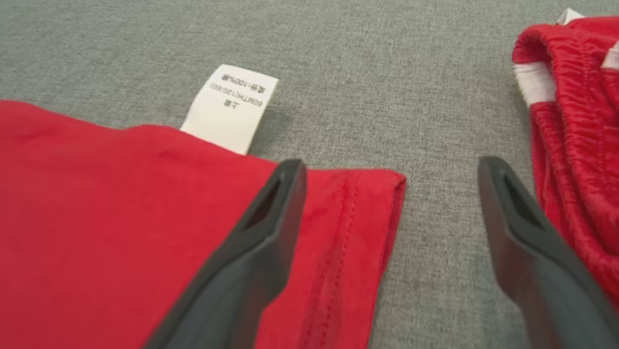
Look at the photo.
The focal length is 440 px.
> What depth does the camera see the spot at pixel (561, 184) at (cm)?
It's about 11.8 cm away.
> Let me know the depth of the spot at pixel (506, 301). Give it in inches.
Approximately 4.8 in.
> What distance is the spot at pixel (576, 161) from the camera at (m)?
That's 0.112 m.
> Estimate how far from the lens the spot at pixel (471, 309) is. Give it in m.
The depth is 0.121 m.
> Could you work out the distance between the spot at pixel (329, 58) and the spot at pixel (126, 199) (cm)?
My estimate is 9.7 cm.
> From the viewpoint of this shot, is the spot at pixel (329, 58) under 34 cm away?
yes
